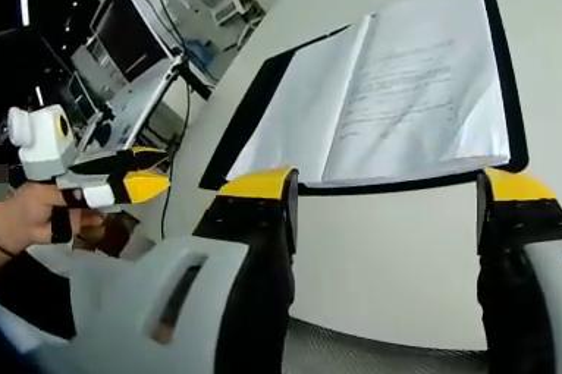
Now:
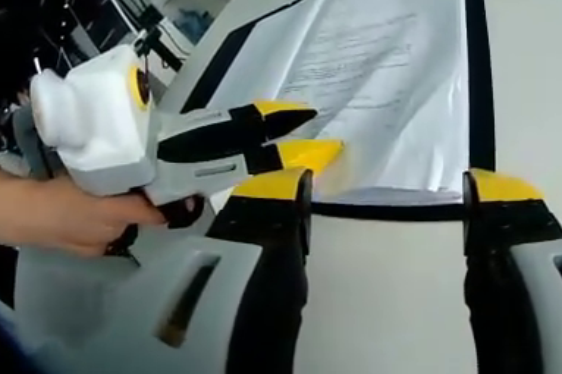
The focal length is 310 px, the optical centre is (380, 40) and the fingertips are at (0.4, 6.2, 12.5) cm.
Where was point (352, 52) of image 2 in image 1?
[402, 69]
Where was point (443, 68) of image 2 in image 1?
[484, 80]
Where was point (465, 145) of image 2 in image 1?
[506, 139]
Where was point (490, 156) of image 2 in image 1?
[524, 149]
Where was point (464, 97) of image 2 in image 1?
[500, 103]
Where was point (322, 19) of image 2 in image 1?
[369, 46]
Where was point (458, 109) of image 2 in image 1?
[499, 111]
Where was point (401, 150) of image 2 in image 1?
[463, 136]
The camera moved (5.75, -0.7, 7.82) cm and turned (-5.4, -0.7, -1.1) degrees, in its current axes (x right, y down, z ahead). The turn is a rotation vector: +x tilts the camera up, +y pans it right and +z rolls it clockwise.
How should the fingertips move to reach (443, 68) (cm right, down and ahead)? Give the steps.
In image 1: (484, 80)
Lens distortion: too large to triangulate
Depth by eye ≈ 20.6 cm
Right of the camera = (x - centre x) × depth / focal length = (443 - 380) × 20.6 / 310 = 4.2 cm
Down from the camera = (y - centre y) × depth / focal length = (68 - 40) × 20.6 / 310 = 1.9 cm
From the fingertips = (right, down, depth) - fingertips = (4.2, 1.9, 20.6) - (0.4, 6.2, 12.5) = (3.8, -4.3, 8.1) cm
Between the fingers? no
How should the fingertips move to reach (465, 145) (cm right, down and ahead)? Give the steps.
In image 1: (506, 139)
Lens distortion: too large to triangulate
Depth by eye ≈ 16.1 cm
Right of the camera ≈ 4.7 cm
Down from the camera ≈ 5.9 cm
From the fingertips = (right, down, depth) - fingertips = (4.7, 5.9, 16.1) - (0.4, 6.2, 12.5) = (4.3, -0.3, 3.6) cm
Between the fingers? no
